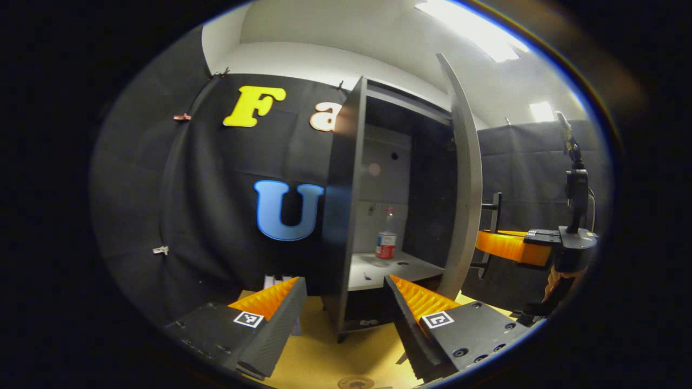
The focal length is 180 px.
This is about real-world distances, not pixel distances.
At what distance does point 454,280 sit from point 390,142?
692 mm

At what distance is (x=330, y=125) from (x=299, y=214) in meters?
0.587

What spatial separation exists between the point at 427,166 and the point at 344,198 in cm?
44.6

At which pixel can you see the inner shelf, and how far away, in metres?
[378, 268], 0.520 metres

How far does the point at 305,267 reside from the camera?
2.521ft

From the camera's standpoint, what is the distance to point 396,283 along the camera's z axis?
0.126 meters

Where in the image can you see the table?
(324, 362)

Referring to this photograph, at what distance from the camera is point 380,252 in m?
0.555

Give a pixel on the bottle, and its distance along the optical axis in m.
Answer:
[386,238], 0.550 m

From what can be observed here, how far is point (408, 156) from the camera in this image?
2.541ft

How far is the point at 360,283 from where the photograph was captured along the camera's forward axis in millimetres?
389

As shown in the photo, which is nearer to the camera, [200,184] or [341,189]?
[341,189]

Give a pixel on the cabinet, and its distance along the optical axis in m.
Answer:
[346, 205], 0.404 m

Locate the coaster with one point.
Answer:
[355,383]

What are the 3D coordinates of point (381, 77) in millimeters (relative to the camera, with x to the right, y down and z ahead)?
(340, -1250, 1214)

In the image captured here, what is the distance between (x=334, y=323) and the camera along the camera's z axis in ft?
1.308

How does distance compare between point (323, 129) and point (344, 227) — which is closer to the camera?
point (344, 227)

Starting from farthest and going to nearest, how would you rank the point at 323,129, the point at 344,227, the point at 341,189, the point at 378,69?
the point at 378,69 > the point at 323,129 > the point at 341,189 > the point at 344,227

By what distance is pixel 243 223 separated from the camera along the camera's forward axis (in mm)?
671

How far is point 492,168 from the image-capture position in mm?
975

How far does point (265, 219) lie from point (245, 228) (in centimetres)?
11.1

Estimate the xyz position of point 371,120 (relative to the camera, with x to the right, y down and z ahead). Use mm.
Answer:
(109, -357, 642)
